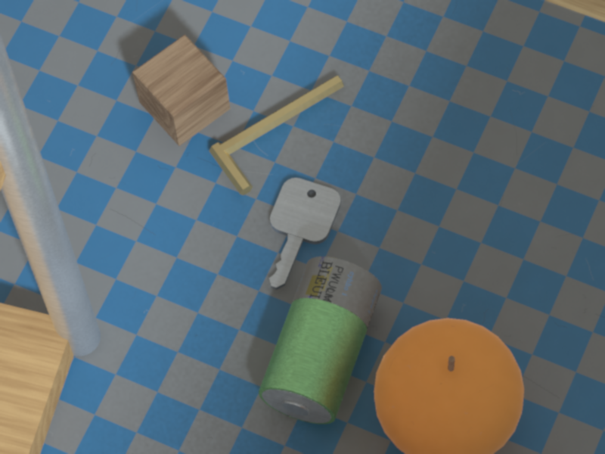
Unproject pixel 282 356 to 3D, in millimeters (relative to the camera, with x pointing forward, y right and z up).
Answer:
(813, -8, -52)

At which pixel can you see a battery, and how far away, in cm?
(321, 340), 81.2 cm

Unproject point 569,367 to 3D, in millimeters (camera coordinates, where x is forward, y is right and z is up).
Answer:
(838, 111, -58)

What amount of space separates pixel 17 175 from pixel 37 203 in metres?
0.025

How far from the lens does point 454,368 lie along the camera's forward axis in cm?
78.1

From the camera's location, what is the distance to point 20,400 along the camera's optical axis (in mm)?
820

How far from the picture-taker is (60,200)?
2.886 ft

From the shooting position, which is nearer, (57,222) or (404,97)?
(57,222)

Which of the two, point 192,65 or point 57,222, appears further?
point 192,65

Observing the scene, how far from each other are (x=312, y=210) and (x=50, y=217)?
0.550 ft

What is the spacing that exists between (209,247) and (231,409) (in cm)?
7.5

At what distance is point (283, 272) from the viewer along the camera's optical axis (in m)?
0.858

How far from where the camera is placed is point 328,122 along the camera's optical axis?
891 mm

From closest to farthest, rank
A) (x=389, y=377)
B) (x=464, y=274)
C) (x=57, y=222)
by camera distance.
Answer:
(x=57, y=222) → (x=389, y=377) → (x=464, y=274)

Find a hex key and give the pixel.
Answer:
[263, 128]

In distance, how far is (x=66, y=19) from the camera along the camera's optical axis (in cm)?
91.9

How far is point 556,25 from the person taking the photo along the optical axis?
90.8 centimetres

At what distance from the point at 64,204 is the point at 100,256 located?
0.099 feet

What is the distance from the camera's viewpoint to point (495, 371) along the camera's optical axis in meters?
0.785
